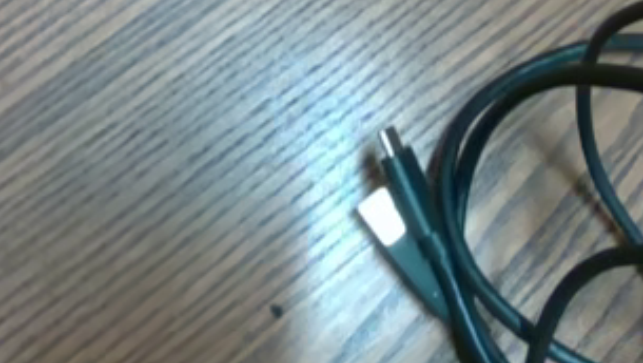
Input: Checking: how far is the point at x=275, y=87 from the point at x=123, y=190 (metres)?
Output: That's roughly 0.050 metres.
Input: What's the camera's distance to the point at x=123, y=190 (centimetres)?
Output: The camera is 19.2 centimetres from the point at x=123, y=190.
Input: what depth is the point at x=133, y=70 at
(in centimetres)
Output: 19.5 centimetres from the camera.
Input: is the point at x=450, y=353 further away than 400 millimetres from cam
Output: No.
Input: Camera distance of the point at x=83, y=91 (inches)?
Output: Somewhere near 7.6 inches.
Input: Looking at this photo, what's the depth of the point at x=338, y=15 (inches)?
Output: 7.9 inches or so.
